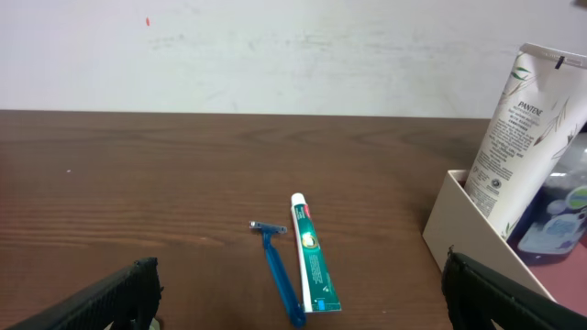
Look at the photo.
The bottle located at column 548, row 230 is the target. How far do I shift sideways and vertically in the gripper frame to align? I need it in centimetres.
Right by 24 cm, down by 10 cm.
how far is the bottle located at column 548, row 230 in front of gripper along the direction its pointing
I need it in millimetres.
Approx. 149 mm.
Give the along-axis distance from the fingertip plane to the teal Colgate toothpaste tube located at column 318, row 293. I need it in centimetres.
Approx. 12 cm.
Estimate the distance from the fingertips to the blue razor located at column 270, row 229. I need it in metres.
Approx. 0.24 m.
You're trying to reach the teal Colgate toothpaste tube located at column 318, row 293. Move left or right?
Right.
